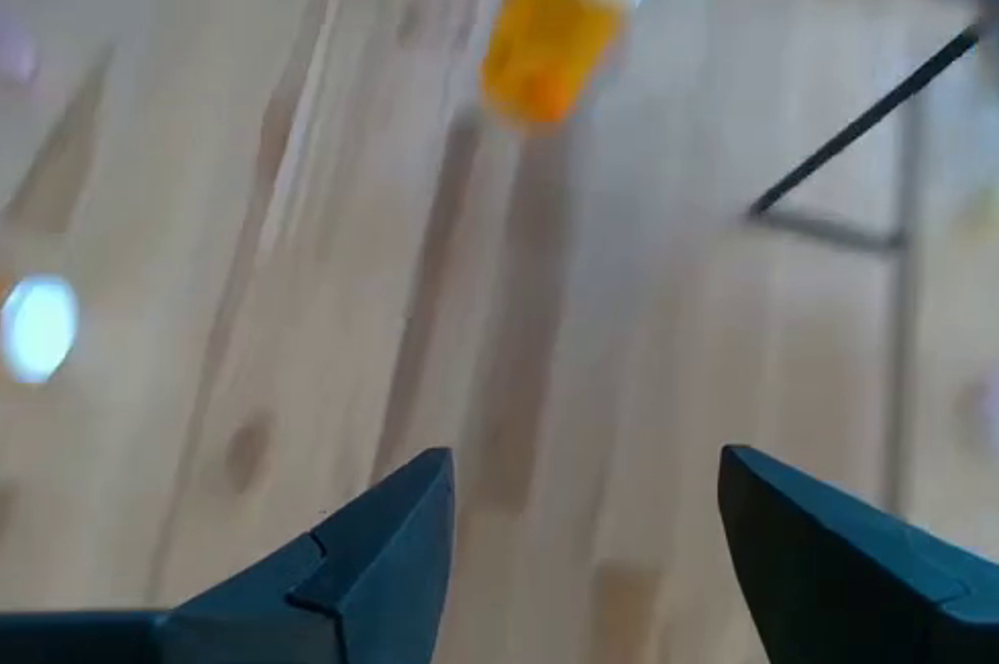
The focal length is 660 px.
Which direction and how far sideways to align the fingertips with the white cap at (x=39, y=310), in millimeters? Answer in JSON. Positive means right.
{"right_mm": -243}
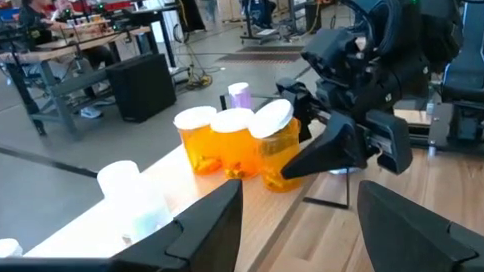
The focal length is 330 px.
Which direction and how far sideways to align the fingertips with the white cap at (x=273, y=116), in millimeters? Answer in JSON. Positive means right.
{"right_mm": -14}
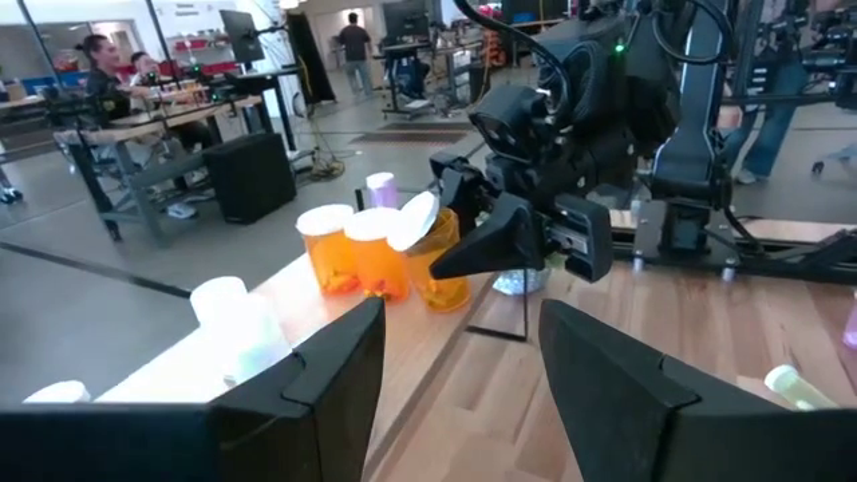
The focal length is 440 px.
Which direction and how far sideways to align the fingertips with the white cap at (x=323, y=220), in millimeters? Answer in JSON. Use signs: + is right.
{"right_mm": -96}
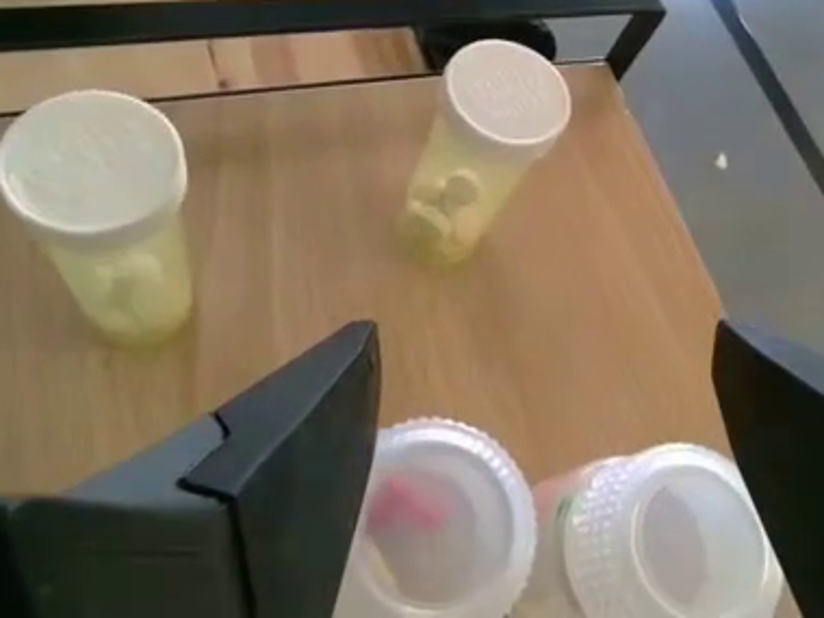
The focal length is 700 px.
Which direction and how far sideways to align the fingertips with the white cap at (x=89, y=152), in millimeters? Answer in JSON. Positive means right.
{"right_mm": -73}
